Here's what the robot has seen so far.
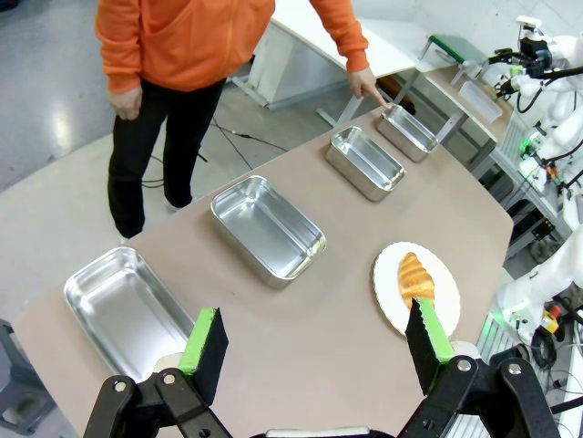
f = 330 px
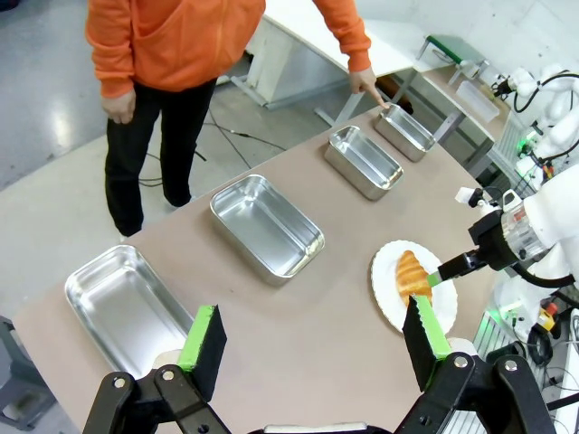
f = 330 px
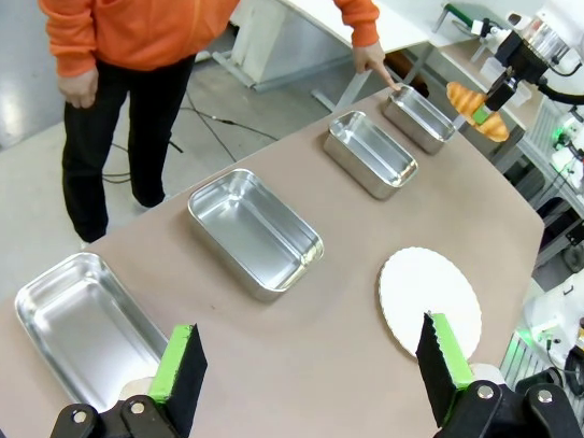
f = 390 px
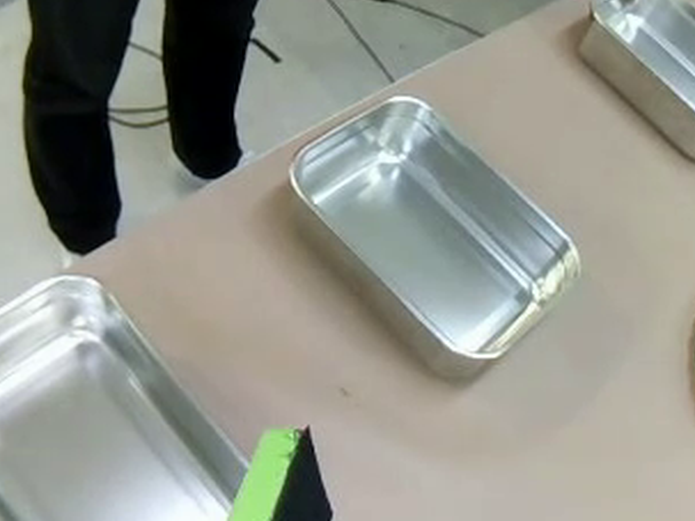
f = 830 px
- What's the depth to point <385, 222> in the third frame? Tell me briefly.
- 71.9 cm from the camera.
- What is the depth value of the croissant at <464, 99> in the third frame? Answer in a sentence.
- I'd say 65.0 cm.
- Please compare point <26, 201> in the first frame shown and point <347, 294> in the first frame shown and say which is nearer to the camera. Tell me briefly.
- Closer: point <347, 294> in the first frame shown
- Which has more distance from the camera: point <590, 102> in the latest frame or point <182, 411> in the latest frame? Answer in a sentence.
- Point <590, 102> in the latest frame lies farther out.
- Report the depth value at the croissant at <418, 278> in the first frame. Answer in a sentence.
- The camera is 59.9 cm from the croissant at <418, 278> in the first frame.
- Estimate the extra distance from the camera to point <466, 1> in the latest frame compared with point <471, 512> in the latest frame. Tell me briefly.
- About 155.6 cm.
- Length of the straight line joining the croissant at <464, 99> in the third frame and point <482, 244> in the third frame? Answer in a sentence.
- They're about 33.2 cm apart.
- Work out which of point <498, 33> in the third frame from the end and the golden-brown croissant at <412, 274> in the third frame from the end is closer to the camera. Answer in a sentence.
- The golden-brown croissant at <412, 274> in the third frame from the end is closer.
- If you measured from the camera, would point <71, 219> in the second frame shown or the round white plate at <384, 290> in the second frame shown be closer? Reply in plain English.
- The round white plate at <384, 290> in the second frame shown, by the look of it.
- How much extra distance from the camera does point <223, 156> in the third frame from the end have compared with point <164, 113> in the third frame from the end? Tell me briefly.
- 75.6 cm, approximately.
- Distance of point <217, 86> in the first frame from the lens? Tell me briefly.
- 95.3 cm.
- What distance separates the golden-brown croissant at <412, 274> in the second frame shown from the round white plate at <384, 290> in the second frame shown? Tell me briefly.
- 6.4 cm
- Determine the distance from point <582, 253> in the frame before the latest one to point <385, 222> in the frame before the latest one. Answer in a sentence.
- They're about 263.6 cm apart.
